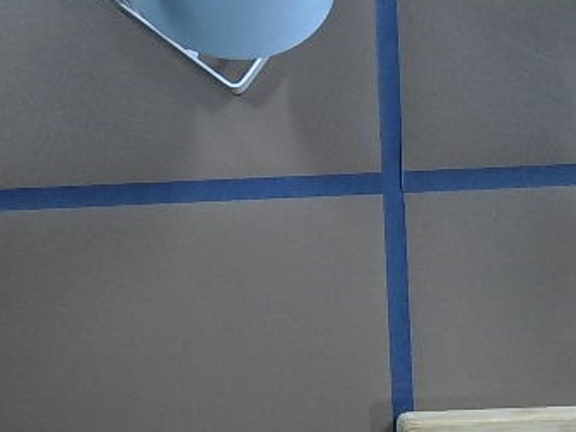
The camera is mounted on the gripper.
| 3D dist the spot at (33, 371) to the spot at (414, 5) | 9.5 inches |
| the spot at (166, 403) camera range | 14.1 inches |
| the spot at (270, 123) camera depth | 14.4 inches |
